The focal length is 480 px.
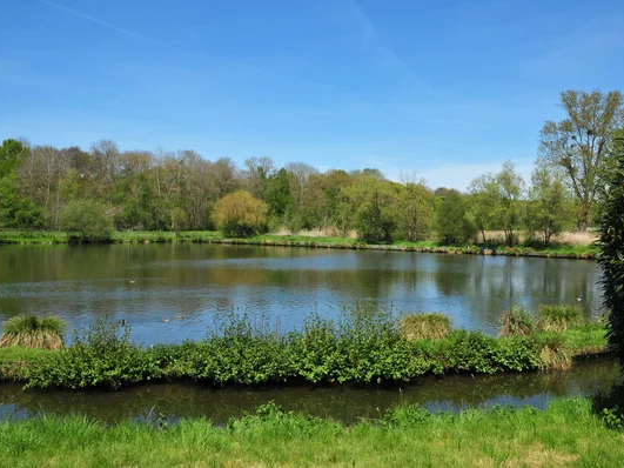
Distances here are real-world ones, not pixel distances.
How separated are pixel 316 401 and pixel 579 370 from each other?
7637 millimetres

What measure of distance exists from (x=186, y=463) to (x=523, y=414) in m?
5.47

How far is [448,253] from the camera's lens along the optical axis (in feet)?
185

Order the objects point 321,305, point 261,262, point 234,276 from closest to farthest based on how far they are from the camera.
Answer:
point 321,305 → point 234,276 → point 261,262

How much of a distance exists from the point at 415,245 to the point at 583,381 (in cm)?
5180

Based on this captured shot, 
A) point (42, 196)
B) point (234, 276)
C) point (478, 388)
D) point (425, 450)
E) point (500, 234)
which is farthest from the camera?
point (42, 196)

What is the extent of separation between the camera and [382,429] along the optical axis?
7.54m

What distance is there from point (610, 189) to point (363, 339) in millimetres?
7182

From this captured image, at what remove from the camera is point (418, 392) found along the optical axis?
11.9 m

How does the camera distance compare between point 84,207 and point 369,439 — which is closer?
point 369,439

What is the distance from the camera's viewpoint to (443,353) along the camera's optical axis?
1309cm

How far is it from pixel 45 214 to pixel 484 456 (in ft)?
265

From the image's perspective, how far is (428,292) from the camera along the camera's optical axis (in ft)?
90.1

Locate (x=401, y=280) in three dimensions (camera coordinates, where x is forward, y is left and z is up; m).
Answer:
(32.61, -6.08, -3.16)

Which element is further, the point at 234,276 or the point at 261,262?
the point at 261,262

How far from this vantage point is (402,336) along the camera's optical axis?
13.3 metres

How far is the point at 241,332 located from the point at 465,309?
12584 millimetres

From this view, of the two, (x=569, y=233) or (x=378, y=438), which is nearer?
(x=378, y=438)

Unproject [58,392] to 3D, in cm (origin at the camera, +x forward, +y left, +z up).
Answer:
(1187, 614, -383)

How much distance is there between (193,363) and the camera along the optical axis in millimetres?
12254

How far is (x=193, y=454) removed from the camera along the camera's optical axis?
19.8 ft

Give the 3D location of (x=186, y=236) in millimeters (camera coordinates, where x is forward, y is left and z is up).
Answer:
(79043, 20388, -491)

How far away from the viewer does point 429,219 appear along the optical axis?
217 feet
